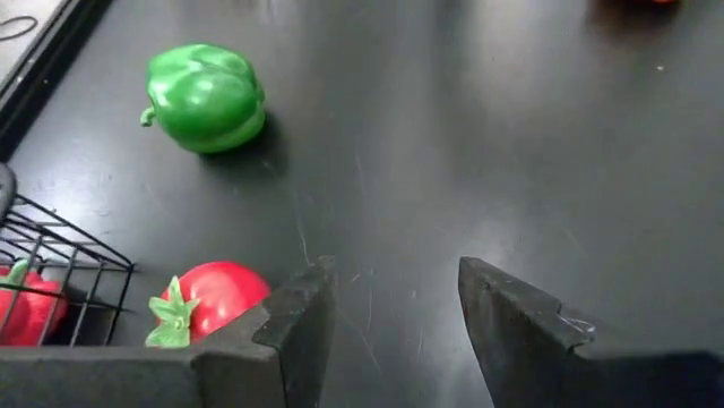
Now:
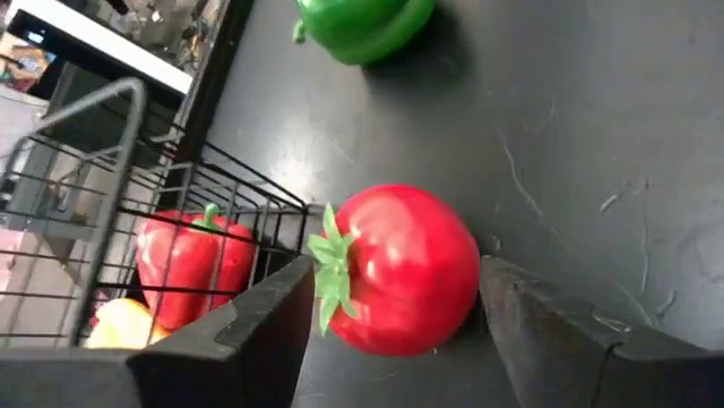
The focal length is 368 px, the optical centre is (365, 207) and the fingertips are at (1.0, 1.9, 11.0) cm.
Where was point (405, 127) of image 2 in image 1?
[227, 206]
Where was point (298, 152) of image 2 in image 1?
[125, 213]
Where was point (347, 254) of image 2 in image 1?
[190, 315]
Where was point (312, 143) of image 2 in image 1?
[141, 207]
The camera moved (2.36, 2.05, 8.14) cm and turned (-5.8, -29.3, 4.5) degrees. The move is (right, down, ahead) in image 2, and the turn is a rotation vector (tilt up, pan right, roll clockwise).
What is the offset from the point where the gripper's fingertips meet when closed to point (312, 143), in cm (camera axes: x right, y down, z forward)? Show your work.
Same point in image 1: (141, 207)
Lens distortion: small
Without the rotation = (141, 207) rotated by (5.8, 29.3, -4.5) degrees = (351, 180)
Shift in x = 351 - 312 = 39 px
Pixels from centre = 351 - 365 = -14 px
Depth = (focal length * move right - pixels from centre * move ahead) / shift = (368 * 2.36 - (-14) * 8.14) / 39 = (868.48 - (-113.96)) / 39 = 982.44 / 39 = 25.2 cm
Right of the camera = (x - centre x) * depth / focal length = (312 - 365) * 25.2 / 368 = -3.6 cm
Down from the camera = (y - centre y) * depth / focal length = (143 - 207) * 25.2 / 368 = -4.4 cm
From the fingertips = (right, down, depth) - fingertips = (-3.6, -4.4, 25.2) - (1.0, 1.9, 11.0) = (-4.6, -6.3, 14.2) cm
Between the fingers? no
